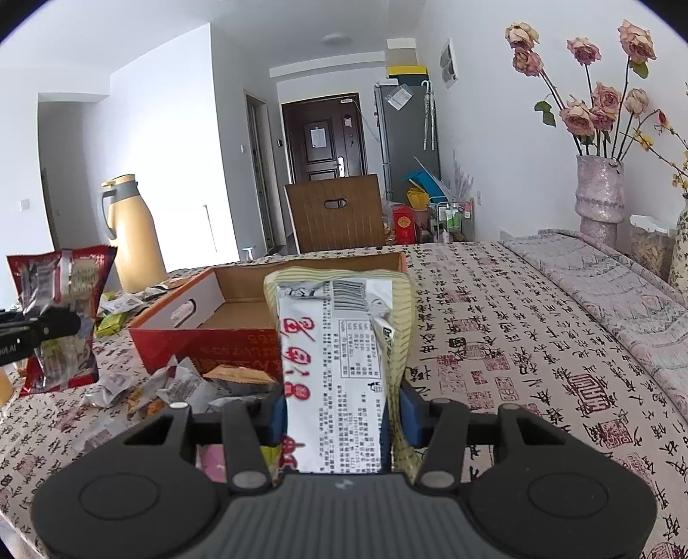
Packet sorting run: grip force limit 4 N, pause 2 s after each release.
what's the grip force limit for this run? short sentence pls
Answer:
The grip force limit is 4 N.
Distance of the surface at (216, 65) from the lens? Answer in a sentence.
Answer:
In camera coordinates, the surface at (216, 65) has a depth of 2.168 m.
How far is the surface at (312, 108) away from the surface at (512, 129)? Answer in a sentence.
Answer:
The direct distance between the surface at (312, 108) and the surface at (512, 129) works out to 3.938 m.
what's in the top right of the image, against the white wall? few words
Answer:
Pinkish flowers in a vase
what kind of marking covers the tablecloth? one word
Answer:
Calligraphy
Is the table at (495, 344) less than 0.18 m from the camera?
Answer:
nope
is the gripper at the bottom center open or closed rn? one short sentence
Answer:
It's partly open, with a packet between its jaws.
